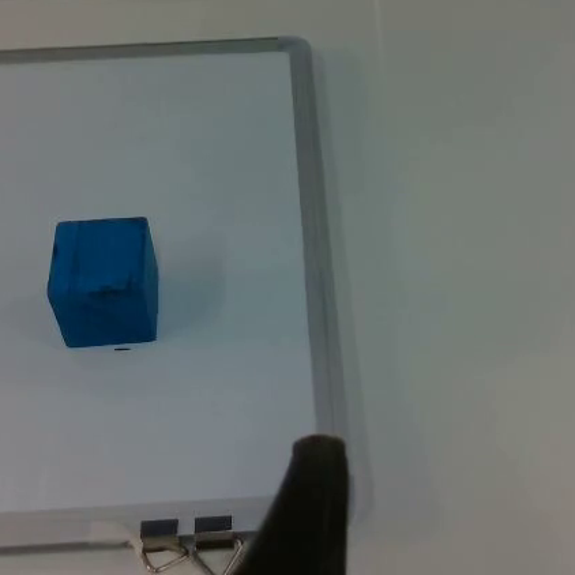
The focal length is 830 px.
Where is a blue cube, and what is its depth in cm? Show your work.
Pixel: (105, 281)
Edges: (99, 220), (105, 345)
Apparent size = sqrt((105 - 99)**2 + (345 - 220)**2) = 125 px
Actual size ~ 6.7 cm
Depth = focal length * actual size / apparent size = 830 * 6.7 / 125 = 44.5 cm
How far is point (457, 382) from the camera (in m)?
0.438
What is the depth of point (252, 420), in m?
0.423
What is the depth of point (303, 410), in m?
0.426
